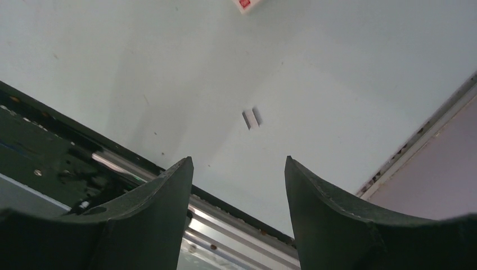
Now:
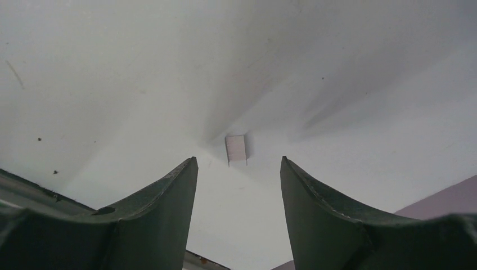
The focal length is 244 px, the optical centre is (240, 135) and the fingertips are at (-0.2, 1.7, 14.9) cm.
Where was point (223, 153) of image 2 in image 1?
[244, 124]
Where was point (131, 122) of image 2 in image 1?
[195, 114]
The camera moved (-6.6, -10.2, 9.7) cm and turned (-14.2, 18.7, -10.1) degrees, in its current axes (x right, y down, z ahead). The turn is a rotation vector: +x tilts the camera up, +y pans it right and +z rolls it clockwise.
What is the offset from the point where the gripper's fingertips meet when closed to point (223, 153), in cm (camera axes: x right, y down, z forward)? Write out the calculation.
Match in image 1: (244, 124)
Lens distortion: small
Without the rotation = (244, 124) rotated by (14.2, -18.7, 10.1) degrees = (168, 52)
Shift in y = 52 - 153 = -101 px
Pixels from centre = 52 - 135 = -83 px
Depth = (focal length × move down - pixels from centre × move ahead) / shift = (244 × (-10.2) - (-83) × 9.7) / (-101) = (-2488.8 - (-805.1)) / (-101) = -1683.7 / (-101) = 16.7 cm
Right of the camera = (x - centre x) × depth / focal length = (223 - 240) × 16.7 / 244 = -1.2 cm
Down from the camera = (y - centre y) × depth / focal length = (153 - 135) × 16.7 / 244 = 1.2 cm
From the fingertips = (right, down, depth) - fingertips = (-1.2, 1.2, 16.7) - (-0.2, 1.7, 14.9) = (-1.0, -0.5, 1.8) cm
Between the fingers? maybe
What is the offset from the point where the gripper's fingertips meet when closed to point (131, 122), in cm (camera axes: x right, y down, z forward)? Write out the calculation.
Match in image 1: (195, 114)
Lens distortion: small
Without the rotation = (195, 114) rotated by (14.2, -18.7, 10.1) degrees = (109, 26)
Shift in y = 26 - 122 = -96 px
Pixels from centre = 26 - 135 = -109 px
Depth = (focal length × move down - pixels from centre × move ahead) / shift = (244 × (-10.2) - (-109) × 9.7) / (-96) = (-2488.8 - (-1057.3)) / (-96) = -1431.5 / (-96) = 14.9 cm
Right of the camera = (x - centre x) × depth / focal length = (131 - 240) × 14.9 / 244 = -6.7 cm
Down from the camera = (y - centre y) × depth / focal length = (122 - 135) × 14.9 / 244 = -0.8 cm
From the fingertips = (right, down, depth) - fingertips = (-6.7, -0.8, 14.9) - (-0.2, 1.7, 14.9) = (-6.5, -2.5, 0.0) cm
Between the fingers? no
